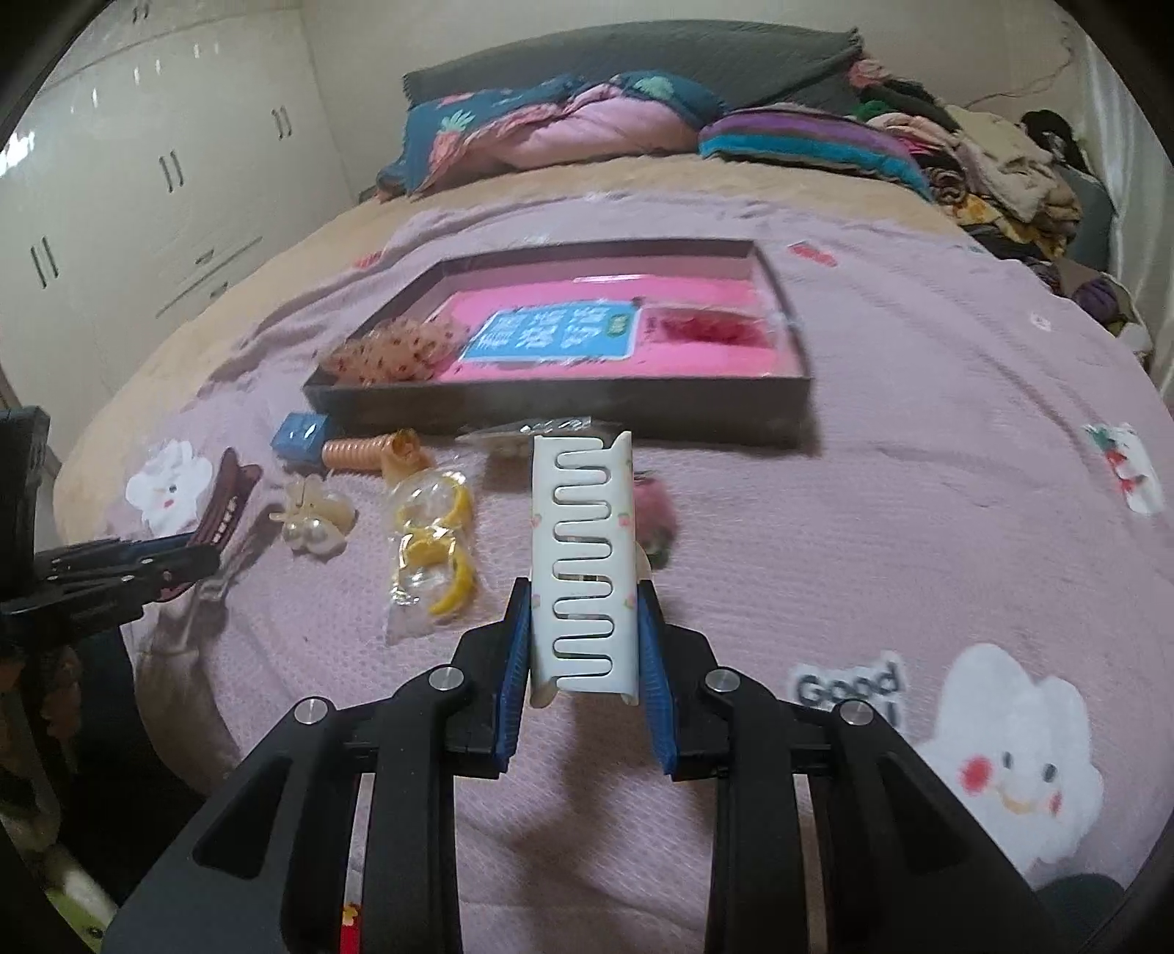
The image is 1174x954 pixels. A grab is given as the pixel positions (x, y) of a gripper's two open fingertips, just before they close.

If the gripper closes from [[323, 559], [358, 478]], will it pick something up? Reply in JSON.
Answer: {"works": false, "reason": "slips"}

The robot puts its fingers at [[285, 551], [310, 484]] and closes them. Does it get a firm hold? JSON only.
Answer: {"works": true}

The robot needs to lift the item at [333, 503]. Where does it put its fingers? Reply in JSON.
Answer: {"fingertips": [[285, 553], [327, 478]]}

